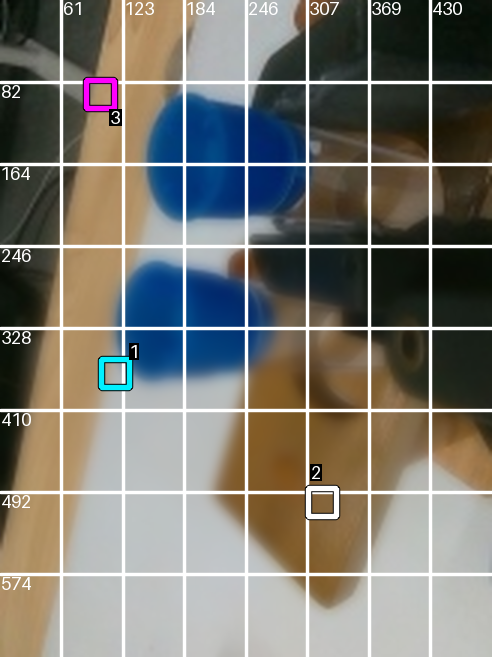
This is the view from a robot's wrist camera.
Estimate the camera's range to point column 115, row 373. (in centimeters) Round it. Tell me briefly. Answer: It's roughly 32cm from the lens.
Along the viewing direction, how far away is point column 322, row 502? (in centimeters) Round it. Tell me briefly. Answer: Close to 13cm.
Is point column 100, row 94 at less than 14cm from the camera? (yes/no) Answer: no
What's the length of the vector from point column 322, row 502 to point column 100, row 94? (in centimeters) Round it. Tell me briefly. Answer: It's about 29cm.
